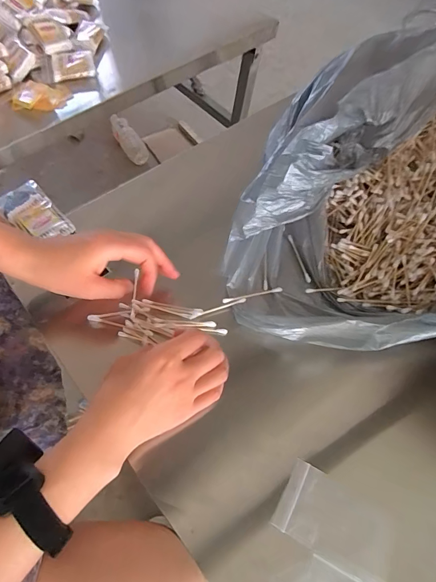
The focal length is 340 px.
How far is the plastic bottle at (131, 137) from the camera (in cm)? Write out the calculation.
Edges: (111, 115), (146, 164)
Physical span ≈ 20.5 cm
Apparent span = √((146 - 111)² + (164 - 115)²) = 60 px
Distance = focal length · physical span / apparent span = 340 · 20.5 / 60 = 116.2 cm
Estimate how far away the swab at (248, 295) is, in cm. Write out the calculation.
Edges: (222, 302), (282, 289)
Physical span ≈ 7.2 cm
Apparent span = √((282 - 222)² + (302 - 289)²) = 61 px
Distance = focal length · physical span / apparent span = 340 · 7.2 / 61 = 40.1 cm
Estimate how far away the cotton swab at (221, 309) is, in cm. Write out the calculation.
Edges: (192, 319), (244, 297)
Physical span ≈ 6.5 cm
Apparent span = √((244 - 192)² + (319 - 297)²) = 56 px
Distance = focal length · physical span / apparent span = 340 · 6.5 / 56 = 39.5 cm
